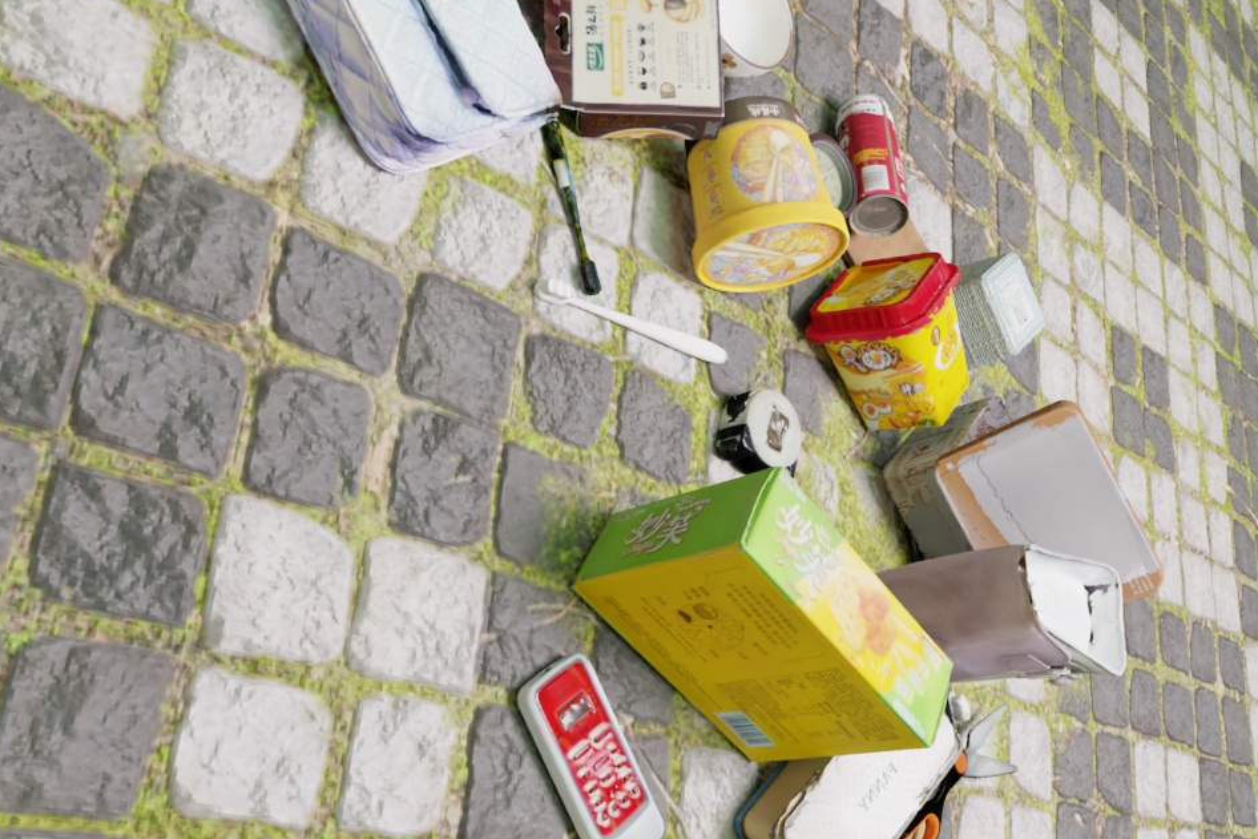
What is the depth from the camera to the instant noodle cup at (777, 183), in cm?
93.0
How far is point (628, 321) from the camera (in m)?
0.863
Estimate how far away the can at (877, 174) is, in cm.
108.4
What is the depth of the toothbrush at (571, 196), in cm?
84.6
